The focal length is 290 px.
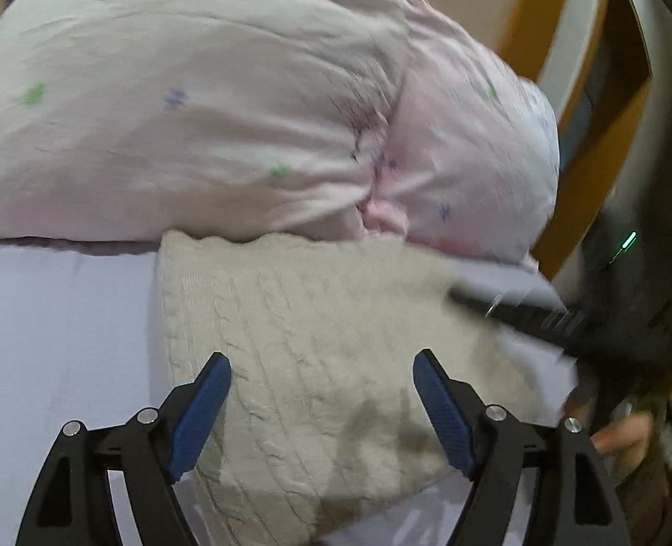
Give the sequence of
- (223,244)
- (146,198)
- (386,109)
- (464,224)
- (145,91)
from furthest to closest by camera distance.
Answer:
1. (464,224)
2. (386,109)
3. (223,244)
4. (146,198)
5. (145,91)

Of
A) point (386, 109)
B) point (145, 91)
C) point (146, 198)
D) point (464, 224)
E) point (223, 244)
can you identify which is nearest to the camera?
point (145, 91)

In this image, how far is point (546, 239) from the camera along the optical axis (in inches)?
61.90

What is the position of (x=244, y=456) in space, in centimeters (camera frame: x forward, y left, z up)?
(10.7, 4.0, -8.1)

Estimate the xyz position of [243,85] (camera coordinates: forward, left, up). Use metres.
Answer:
(0.197, 0.073, 0.155)

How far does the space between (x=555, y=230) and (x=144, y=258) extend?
2081 mm

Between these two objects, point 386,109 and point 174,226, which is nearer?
point 174,226

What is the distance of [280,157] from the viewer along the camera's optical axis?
0.824 ft

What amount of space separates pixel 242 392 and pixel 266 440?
2.8 cm

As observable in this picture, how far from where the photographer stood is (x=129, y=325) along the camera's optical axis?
0.17 meters

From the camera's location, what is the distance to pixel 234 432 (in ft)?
0.38

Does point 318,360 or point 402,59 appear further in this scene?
point 402,59

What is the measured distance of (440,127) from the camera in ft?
1.07

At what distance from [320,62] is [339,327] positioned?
231 mm

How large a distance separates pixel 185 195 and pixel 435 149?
0.969ft

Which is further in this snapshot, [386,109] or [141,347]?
[386,109]

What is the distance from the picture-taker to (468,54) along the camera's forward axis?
301 mm

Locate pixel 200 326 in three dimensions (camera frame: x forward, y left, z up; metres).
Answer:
(0.155, 0.078, -0.031)

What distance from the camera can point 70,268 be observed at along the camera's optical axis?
6.77 inches

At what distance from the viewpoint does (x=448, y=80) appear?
306 millimetres

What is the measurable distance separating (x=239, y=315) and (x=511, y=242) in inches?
20.42

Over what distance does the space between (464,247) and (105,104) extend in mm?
505

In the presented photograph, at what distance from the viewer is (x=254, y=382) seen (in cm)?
13.9
